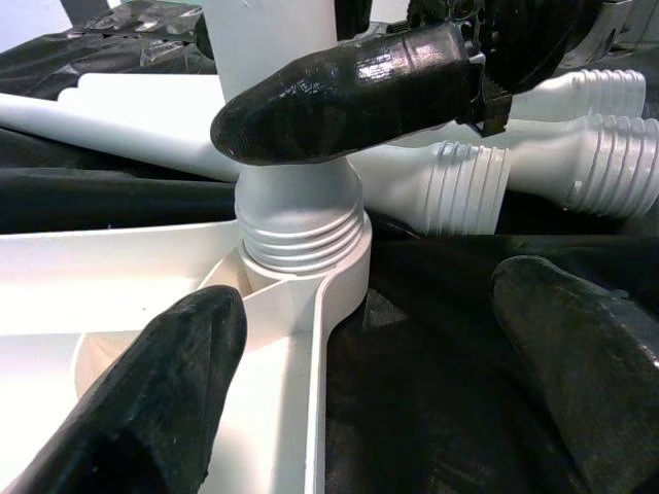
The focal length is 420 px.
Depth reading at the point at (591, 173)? ~191 mm.
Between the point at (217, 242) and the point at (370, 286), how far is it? ~77 mm.
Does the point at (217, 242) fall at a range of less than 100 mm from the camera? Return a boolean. False
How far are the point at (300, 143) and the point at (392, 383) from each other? ~104 mm.
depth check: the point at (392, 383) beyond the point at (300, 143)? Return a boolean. True
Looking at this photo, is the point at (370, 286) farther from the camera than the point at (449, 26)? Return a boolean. True
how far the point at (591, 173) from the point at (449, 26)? ~125 mm.
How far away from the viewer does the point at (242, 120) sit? ~111 mm.
